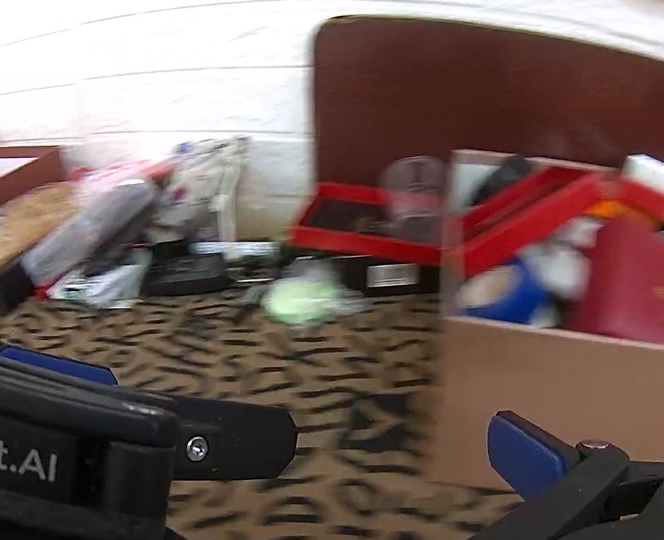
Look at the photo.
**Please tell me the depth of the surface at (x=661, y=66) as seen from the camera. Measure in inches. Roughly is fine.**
15

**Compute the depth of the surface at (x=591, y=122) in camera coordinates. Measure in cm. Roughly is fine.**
43

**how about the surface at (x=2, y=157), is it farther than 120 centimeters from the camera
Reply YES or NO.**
NO

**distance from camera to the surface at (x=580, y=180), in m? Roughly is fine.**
0.26

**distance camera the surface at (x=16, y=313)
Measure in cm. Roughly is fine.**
42

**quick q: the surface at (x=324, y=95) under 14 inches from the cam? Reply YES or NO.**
NO

